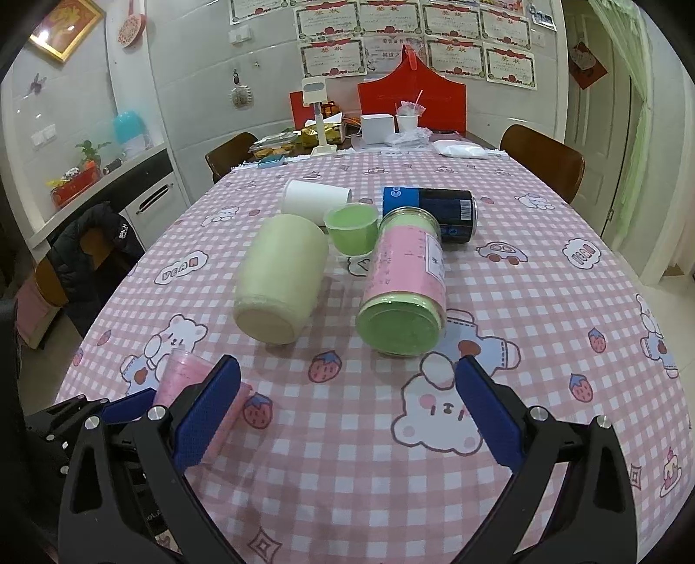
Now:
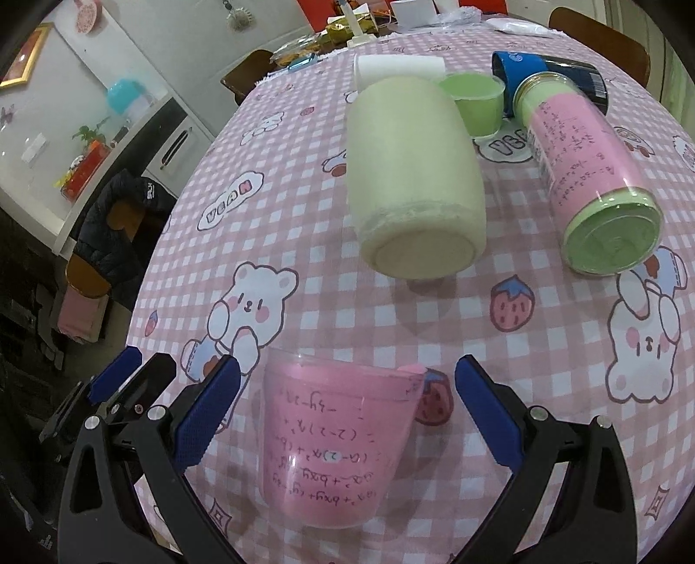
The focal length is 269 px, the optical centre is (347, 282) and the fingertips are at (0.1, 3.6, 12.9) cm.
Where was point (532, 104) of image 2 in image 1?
[382, 233]
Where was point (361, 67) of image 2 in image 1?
[287, 192]
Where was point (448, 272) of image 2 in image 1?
[282, 341]
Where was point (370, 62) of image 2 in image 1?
[294, 190]
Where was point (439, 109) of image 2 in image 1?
[299, 240]
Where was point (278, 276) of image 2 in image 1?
[196, 327]
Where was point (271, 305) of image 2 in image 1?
[187, 344]
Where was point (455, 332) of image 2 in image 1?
[283, 378]
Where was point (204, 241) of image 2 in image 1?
[157, 292]
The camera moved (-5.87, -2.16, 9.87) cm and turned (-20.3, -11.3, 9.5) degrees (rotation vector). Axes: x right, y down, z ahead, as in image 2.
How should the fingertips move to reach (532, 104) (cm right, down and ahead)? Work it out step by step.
Match in image 1: (382, 233)
Lens distortion: too large to triangulate
Depth: about 11.6 cm
Right of the camera: about 12.3 cm
Down from the camera: about -11.9 cm
From the fingertips = (right, down, depth) - fingertips = (12.3, -11.9, 11.6) - (0.1, 3.6, 12.9) = (12.2, -15.5, -1.3) cm
Would closing now pinch that exact spot? no
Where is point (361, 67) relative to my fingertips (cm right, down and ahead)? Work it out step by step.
Match in image 1: (287, 192)
Lens distortion: too large to triangulate
Depth: about 19.3 cm
Right of the camera: about 1.4 cm
Down from the camera: about -20.3 cm
From the fingertips = (right, down, depth) - fingertips = (1.4, -20.3, 19.3) - (0.1, 3.6, 12.9) = (1.3, -23.9, 6.4) cm
Would closing now pinch that exact spot? no
